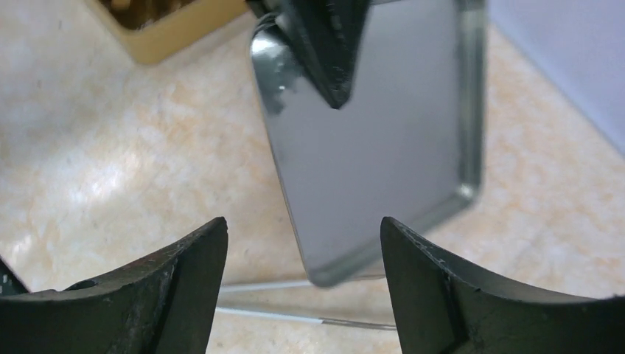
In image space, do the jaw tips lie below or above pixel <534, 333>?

above

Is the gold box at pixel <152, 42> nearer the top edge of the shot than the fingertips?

yes

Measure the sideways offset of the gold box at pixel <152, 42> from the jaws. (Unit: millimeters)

left by 175 millimeters

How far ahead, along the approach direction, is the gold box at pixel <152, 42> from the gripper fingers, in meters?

0.267 meters

